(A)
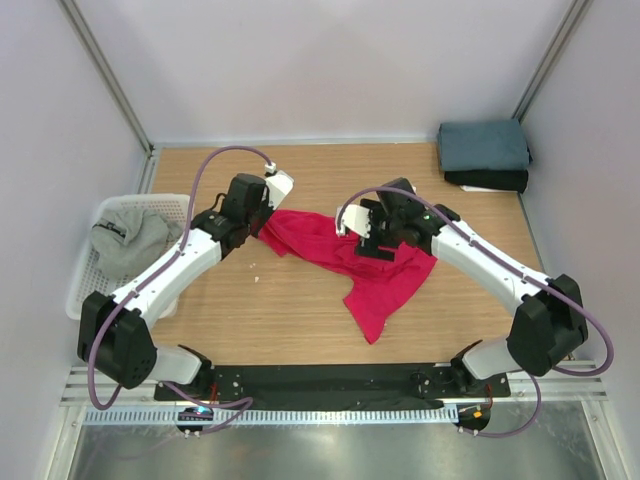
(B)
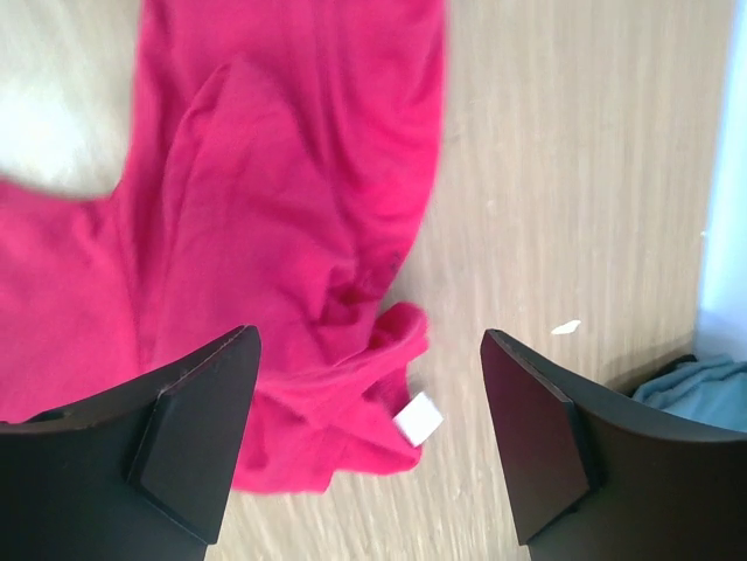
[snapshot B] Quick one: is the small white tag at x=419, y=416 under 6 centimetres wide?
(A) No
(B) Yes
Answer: (B) Yes
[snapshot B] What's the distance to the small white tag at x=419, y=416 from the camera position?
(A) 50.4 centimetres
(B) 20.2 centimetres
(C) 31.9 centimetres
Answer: (C) 31.9 centimetres
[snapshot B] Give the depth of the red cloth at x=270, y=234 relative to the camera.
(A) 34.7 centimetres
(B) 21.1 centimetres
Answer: (B) 21.1 centimetres
